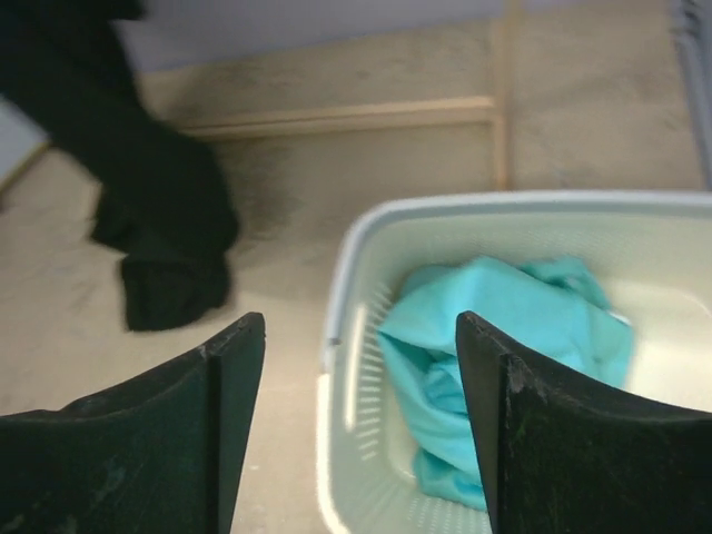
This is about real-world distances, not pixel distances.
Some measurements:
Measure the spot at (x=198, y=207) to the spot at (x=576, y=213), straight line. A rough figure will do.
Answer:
About 32 cm.
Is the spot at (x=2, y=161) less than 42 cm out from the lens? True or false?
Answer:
False.
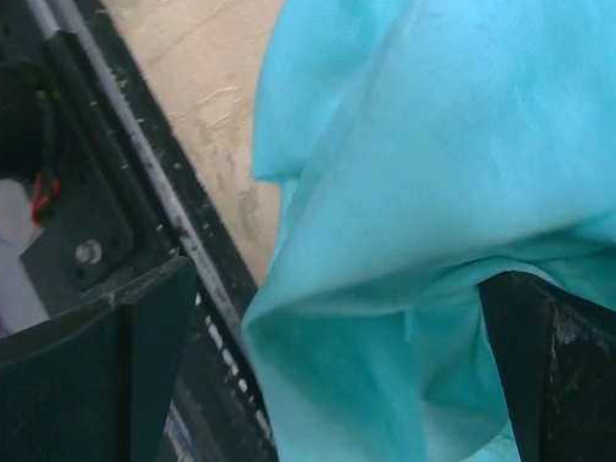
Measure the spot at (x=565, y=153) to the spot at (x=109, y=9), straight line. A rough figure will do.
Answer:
About 25 cm.
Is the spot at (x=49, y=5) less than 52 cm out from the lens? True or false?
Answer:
True.
